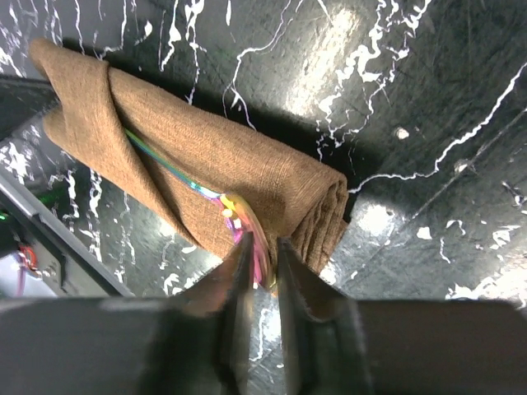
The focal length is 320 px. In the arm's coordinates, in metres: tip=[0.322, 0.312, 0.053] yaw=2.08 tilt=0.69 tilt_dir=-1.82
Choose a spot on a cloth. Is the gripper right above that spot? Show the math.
Cloth: pixel (297, 195)
Where the gripper would land: (274, 233)
Error right in the picture ≈ 0.011 m
Error up in the picture ≈ 0.022 m
Picture right, in the arm's axes = (cos(yaw), sin(yaw)) = (cos(2.08), sin(2.08)) = (-0.487, 0.873)
Picture up, in the arm's axes = (-sin(yaw), cos(yaw)) = (-0.873, -0.487)
Move = error right * picture right + error up * picture up = 0.011 * (-0.487, 0.873) + 0.022 * (-0.873, -0.487) = (-0.025, -0.001) m
New position = tip + move = (0.322, 0.312) + (-0.025, -0.001) = (0.297, 0.311) m
Distance to move = sqrt((-0.025)^2 + (-0.001)^2) = 0.025 m
Lined up (within 0.02 m)? 0.025 >= 0.02, so no
